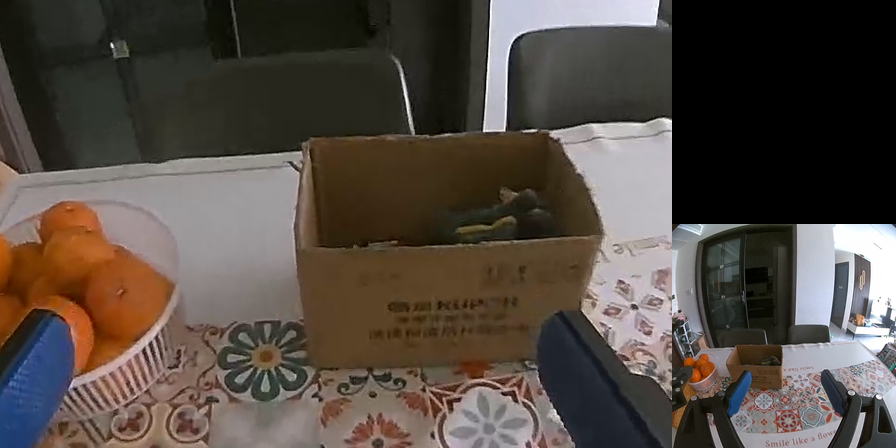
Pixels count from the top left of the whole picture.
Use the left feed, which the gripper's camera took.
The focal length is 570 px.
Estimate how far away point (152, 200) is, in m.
0.716
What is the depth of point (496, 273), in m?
0.394
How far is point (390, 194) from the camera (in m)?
0.537
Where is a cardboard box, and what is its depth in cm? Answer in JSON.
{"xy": [446, 266], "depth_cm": 39.2}
